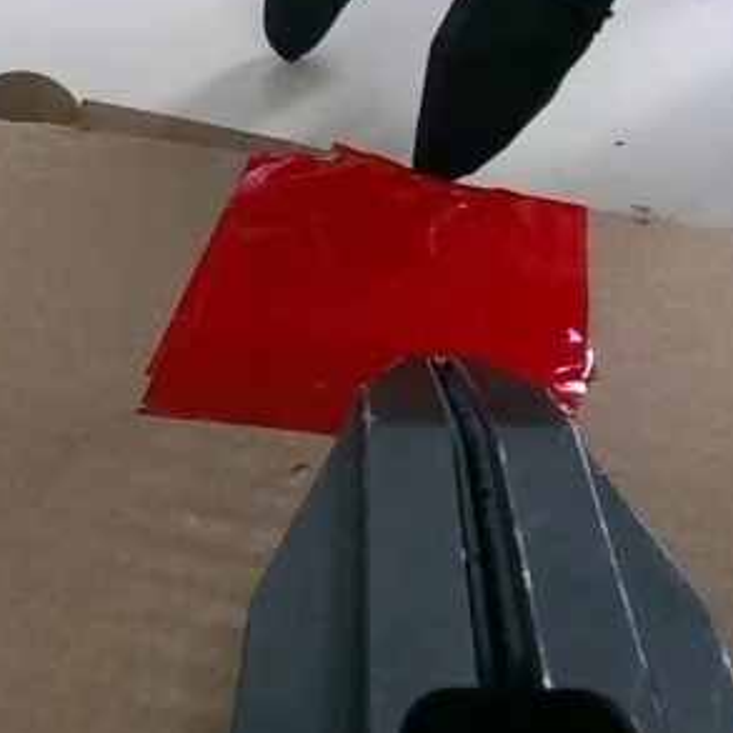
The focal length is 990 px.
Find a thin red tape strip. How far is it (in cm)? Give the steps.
Position in the image: (346, 266)
Opposite edges: (193, 277), (585, 321)
Size in pixels = √((585 − 193)² + (321 − 277)²) = 394 px
Actual size ≈ 4.8 cm
Distance = focal length × actual size ÷ size in pixels = 990 × 4.8 ÷ 394 = 12.1 cm
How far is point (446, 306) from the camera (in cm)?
12.1
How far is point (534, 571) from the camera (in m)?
0.063
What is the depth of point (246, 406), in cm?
10.9
